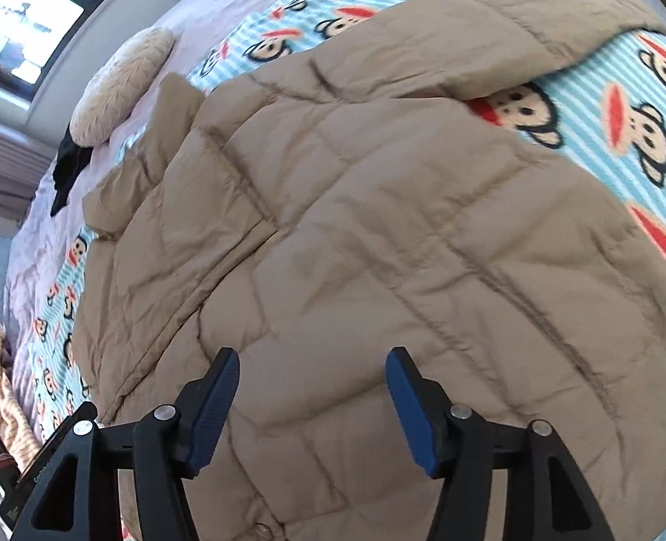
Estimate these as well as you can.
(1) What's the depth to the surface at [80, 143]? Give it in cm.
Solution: It's 49.7 centimetres away.
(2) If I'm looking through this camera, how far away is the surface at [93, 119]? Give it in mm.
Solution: It's about 436 millimetres away.
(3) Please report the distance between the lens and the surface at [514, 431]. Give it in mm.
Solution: About 66 millimetres from the camera.
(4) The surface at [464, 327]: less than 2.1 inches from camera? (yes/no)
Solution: no
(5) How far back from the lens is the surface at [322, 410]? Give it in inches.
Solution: Somewhere near 5.7 inches.
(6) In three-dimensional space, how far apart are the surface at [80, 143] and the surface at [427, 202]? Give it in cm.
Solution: They're about 81.8 centimetres apart.
